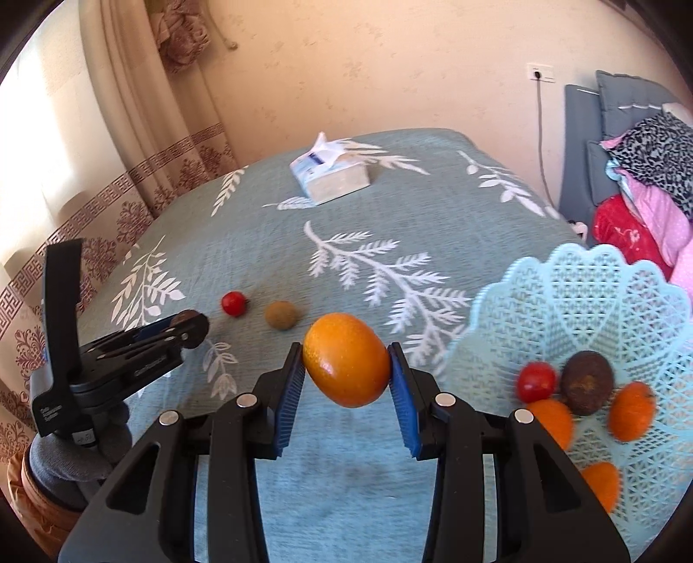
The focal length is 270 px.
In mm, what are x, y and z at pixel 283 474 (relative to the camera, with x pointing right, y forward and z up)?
(-39, 139, -125)

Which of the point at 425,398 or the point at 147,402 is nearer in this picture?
the point at 425,398

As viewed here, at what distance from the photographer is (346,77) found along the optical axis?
0.863 metres

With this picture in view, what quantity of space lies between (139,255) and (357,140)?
0.534 m

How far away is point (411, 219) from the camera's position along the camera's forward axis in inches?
11.89

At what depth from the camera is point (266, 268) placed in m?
0.307

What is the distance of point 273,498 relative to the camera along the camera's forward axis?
0.126 meters

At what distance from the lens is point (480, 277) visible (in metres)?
0.217

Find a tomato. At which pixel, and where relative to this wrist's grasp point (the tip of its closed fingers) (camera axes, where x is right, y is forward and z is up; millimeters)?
[536, 381], offset (112, -10, -21)

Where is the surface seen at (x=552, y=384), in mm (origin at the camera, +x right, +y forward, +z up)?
(124, 113, -60)

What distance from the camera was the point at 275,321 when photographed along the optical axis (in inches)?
8.82

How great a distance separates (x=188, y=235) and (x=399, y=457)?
0.490 m

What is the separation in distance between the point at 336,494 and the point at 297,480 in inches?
1.09

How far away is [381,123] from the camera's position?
99.6 cm

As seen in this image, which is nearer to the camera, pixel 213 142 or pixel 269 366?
pixel 269 366

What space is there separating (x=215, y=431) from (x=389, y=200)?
33.5 centimetres

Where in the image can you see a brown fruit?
(587, 381)

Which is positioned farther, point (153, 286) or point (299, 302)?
point (153, 286)

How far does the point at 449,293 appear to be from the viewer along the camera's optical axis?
0.216 metres

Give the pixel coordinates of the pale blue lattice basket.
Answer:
[576, 303]
